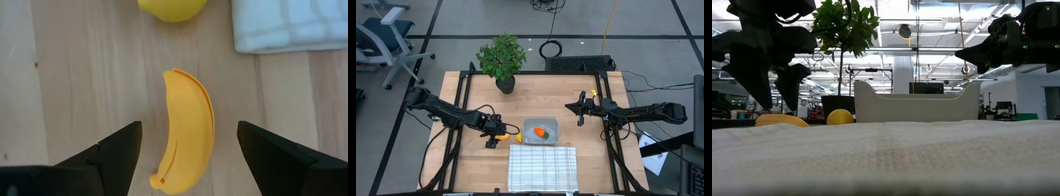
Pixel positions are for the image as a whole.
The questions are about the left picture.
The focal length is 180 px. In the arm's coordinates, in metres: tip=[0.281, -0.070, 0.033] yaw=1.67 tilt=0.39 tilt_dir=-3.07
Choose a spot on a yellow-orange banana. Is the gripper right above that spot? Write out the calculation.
Yellow-orange banana: at (187, 136)
Going straight down, the gripper lands at: (190, 128)
Gap right in the image ≈ -0.002 m
Gap up in the image ≈ -0.006 m
Image right, in the arm's axes = (cos(yaw), sin(yaw)) = (cos(1.67), sin(1.67)) = (-0.099, 0.995)
Image up, in the arm's axes = (-sin(yaw), cos(yaw)) = (-0.995, -0.099)
Move = gap right * image right + gap up * image up = -0.002 * (-0.099, 0.995) + (-0.006) * (-0.995, -0.099) = (0.006, -0.001) m
New position = tip + move = (0.281, -0.070) + (0.006, -0.001) = (0.287, -0.071) m
Length of the move = sqrt(0.006^2 + (-0.001)^2) = 0.006 m
Lined up (within 0.02 m)? 0.006 < 0.02, so yes
